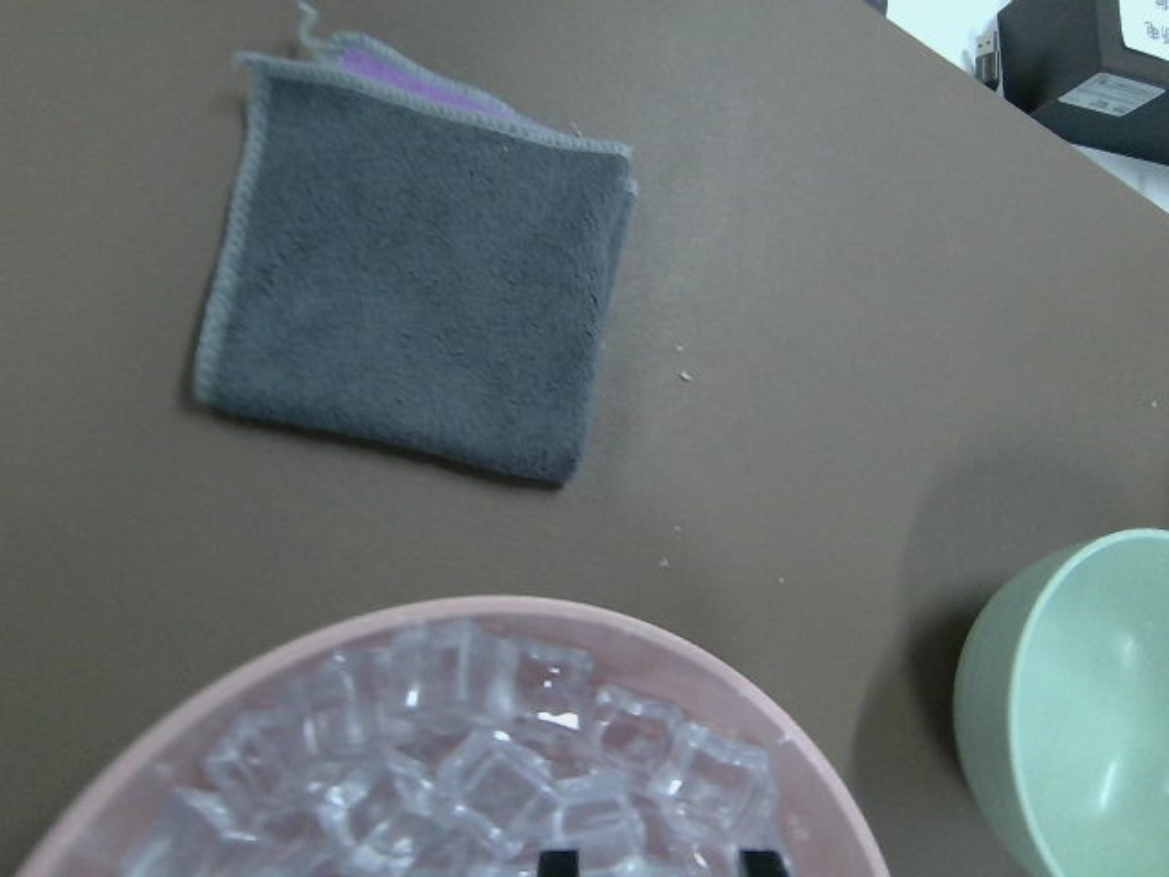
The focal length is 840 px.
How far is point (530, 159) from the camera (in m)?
0.294
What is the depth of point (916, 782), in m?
0.313
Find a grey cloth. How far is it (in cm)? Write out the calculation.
Location: (411, 287)
Endpoints: (228, 227), (604, 312)
Size in the image = sqrt((604 - 228)^2 + (312 - 227)^2) = 385 px
Physical size ≈ 12.2 cm
Distance = focal length * physical size / size in the image = 840 * 12.2 / 385 = 26.6 cm
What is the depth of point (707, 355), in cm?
31.4
